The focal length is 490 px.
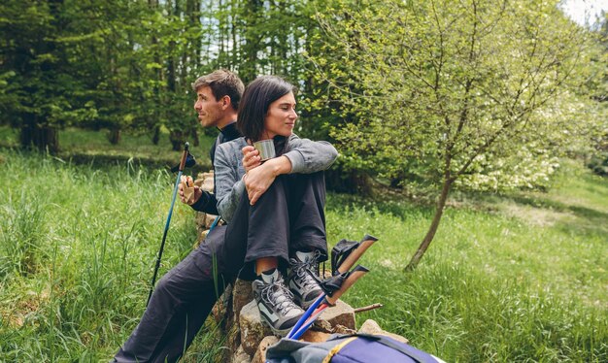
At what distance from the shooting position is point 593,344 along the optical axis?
3348mm

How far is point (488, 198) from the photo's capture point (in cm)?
1218

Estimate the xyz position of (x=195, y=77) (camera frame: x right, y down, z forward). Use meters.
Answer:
(-2.36, -2.28, 10.63)

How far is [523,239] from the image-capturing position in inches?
298

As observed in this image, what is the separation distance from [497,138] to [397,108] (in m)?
0.92

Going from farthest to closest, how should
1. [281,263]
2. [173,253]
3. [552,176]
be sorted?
[552,176] > [173,253] > [281,263]

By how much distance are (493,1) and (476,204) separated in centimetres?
795

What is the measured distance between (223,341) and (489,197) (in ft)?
35.6

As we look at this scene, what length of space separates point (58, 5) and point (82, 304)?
877 cm

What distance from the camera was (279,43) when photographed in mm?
9523

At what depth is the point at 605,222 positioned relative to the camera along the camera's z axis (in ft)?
37.0

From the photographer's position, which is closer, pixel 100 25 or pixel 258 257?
pixel 258 257

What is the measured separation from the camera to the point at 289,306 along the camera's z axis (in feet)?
6.55

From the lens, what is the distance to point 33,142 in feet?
36.6

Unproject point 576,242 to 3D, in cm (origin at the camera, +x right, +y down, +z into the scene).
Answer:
(452, 101, 809)

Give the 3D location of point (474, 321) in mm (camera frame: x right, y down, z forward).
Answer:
(1210, 996, 3463)

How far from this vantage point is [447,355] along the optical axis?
9.86 feet

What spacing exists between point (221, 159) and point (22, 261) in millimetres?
1988

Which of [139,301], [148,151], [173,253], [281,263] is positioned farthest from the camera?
[148,151]

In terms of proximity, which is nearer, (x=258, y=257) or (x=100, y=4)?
(x=258, y=257)

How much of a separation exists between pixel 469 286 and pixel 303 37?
563 cm

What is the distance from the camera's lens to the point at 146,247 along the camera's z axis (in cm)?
393

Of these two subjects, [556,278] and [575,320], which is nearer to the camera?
[575,320]
